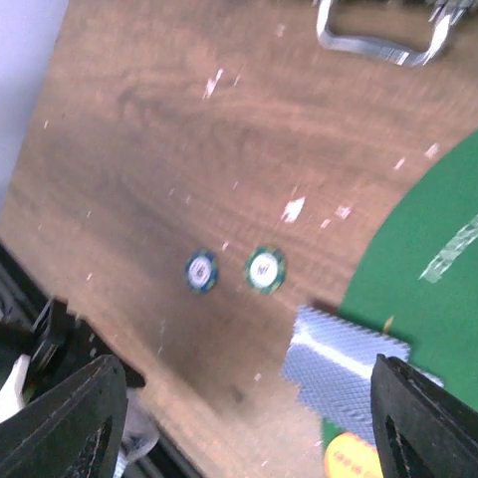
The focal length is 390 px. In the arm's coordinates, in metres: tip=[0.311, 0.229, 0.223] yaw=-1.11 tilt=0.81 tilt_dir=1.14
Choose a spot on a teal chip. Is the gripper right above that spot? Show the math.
Teal chip: at (266, 268)
Going straight down, the gripper lands at: (413, 329)
Offset right in the picture ≈ -0.115 m
Offset up in the picture ≈ 0.047 m
Picture right, in the arm's axes = (cos(yaw), sin(yaw)) = (cos(-1.11), sin(-1.11)) = (0.445, -0.896)
Picture up, in the arm's axes = (-sin(yaw), cos(yaw)) = (0.896, 0.445)
Move = offset right · picture right + offset up · picture up = -0.115 · (0.445, -0.896) + 0.047 · (0.896, 0.445) = (-0.009, 0.124) m
Goal = tip + move = (0.311, 0.229) + (-0.009, 0.124) = (0.302, 0.353) m
Distance to move = √((-0.009)² + 0.124²) = 0.124 m
Lined up (within 0.02 m)? 0.124 ≥ 0.02, so no
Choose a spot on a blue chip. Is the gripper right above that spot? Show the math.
Blue chip: at (201, 268)
Going straight down, the gripper lands at: (413, 329)
Offset right in the picture ≈ -0.188 m
Offset up in the picture ≈ 0.051 m
Picture right, in the arm's axes = (cos(yaw), sin(yaw)) = (cos(-1.11), sin(-1.11)) = (0.445, -0.896)
Picture up, in the arm's axes = (-sin(yaw), cos(yaw)) = (0.896, 0.445)
Move = offset right · picture right + offset up · picture up = -0.188 · (0.445, -0.896) + 0.051 · (0.896, 0.445) = (-0.038, 0.191) m
Goal = tip + move = (0.311, 0.229) + (-0.038, 0.191) = (0.273, 0.420) m
Distance to move = √((-0.038)² + 0.191²) = 0.195 m
Lined up (within 0.02 m)? 0.195 ≥ 0.02, so no
